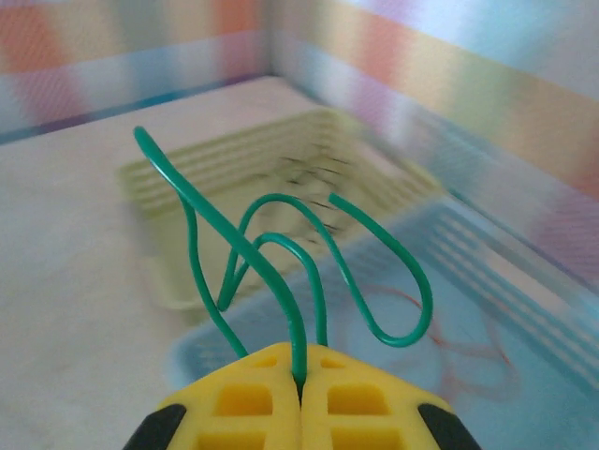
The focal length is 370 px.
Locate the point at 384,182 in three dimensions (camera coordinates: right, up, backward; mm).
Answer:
(109, 54, -451)

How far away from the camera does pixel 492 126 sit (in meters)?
0.443

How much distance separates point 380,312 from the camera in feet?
1.192

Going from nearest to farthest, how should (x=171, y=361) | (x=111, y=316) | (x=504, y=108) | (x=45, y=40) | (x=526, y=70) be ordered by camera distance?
(x=171, y=361) → (x=111, y=316) → (x=526, y=70) → (x=504, y=108) → (x=45, y=40)

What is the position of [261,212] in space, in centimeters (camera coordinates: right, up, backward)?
(-4.2, 1.7, -46.1)

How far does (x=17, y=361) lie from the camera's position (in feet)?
1.065

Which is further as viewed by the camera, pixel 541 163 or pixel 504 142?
pixel 504 142

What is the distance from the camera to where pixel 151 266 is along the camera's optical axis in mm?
300

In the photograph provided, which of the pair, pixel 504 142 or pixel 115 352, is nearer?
pixel 115 352

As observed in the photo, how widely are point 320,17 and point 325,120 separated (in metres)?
0.248

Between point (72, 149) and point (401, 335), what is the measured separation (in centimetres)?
53.2

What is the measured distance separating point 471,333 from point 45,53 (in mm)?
709

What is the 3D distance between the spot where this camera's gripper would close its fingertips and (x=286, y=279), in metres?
0.202

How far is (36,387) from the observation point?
30.9 centimetres

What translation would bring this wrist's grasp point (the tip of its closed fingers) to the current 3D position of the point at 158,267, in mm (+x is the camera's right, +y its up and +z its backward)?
(-112, 2, -205)

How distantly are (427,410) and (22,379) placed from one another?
1.228 ft

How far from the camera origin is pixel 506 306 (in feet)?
1.138

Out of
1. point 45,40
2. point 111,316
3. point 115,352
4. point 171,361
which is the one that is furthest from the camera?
point 45,40

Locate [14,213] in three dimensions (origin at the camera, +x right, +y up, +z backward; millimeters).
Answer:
(-352, 16, -456)

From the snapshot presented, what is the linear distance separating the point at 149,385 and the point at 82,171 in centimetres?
34.5

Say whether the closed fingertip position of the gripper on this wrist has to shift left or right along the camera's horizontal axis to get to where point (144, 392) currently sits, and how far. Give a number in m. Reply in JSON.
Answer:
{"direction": "left", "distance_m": 0.129}

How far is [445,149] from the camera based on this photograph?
1.679ft

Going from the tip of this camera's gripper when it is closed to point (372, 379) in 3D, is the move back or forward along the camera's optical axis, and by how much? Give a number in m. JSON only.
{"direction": "back", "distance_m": 0.021}

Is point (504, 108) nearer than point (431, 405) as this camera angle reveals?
No

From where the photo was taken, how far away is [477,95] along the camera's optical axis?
0.443 meters

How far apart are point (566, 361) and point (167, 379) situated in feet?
1.136

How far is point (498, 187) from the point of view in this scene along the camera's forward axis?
46.7 centimetres
